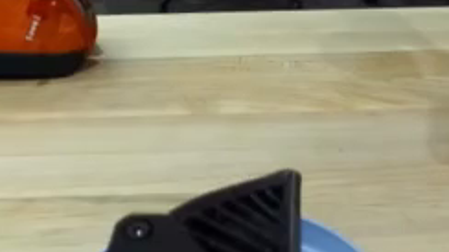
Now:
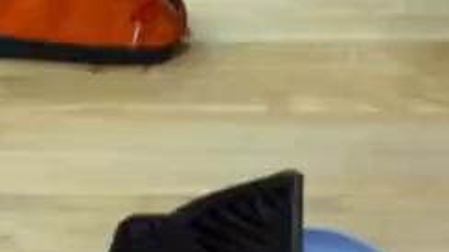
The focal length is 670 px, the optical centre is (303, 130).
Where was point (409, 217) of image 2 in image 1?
[363, 206]
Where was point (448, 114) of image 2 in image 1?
[399, 111]
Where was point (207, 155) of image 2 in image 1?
[109, 156]
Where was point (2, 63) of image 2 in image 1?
out of view
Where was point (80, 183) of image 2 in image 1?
out of view
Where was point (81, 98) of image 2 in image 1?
out of view
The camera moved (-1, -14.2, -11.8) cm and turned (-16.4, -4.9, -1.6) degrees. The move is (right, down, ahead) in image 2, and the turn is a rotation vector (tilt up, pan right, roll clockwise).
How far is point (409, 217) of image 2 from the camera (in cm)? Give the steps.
Match in image 1: (363, 206)
Lens distortion: small
Corrected for the turn = (363, 206) rotated by (16.4, 4.9, 1.6) degrees = (423, 15)
Parallax in y = 15 - 217 = -202 px
Pixels from centre = 15 - 130 = -115 px
Depth = (focal length * move down - pixels from centre * move ahead) / parallax = (670 * (-14.2) - (-115) * (-11.8)) / (-202) = (-9514 - 1357) / (-202) = -10871 / (-202) = 53.8 cm
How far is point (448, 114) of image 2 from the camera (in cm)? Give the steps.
Match in image 1: (399, 111)
Lens distortion: small
Corrected for the turn = (399, 111) rotated by (16.4, 4.9, 1.6) degrees = (469, -86)
Parallax in y = -86 - 114 = -200 px
Pixels from centre = -86 - 130 = -216 px
Depth = (focal length * move down - pixels from centre * move ahead) / parallax = (670 * (-14.2) - (-216) * (-11.8)) / (-200) = (-9514 - 2548.8) / (-200) = -12062.8 / (-200) = 60.3 cm
